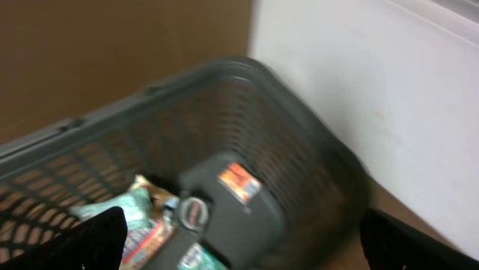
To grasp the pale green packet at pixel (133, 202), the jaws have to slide left.
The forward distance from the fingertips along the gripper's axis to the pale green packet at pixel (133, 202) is 23.7 cm.
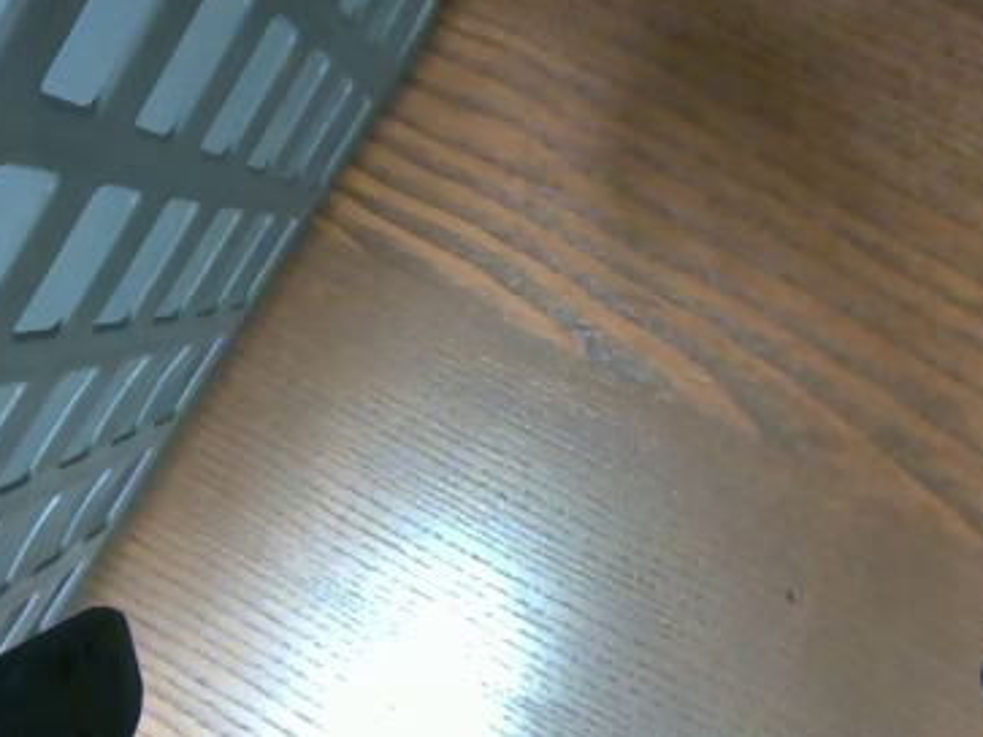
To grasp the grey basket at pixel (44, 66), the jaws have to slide left.
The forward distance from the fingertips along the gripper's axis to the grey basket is 4.9 cm.
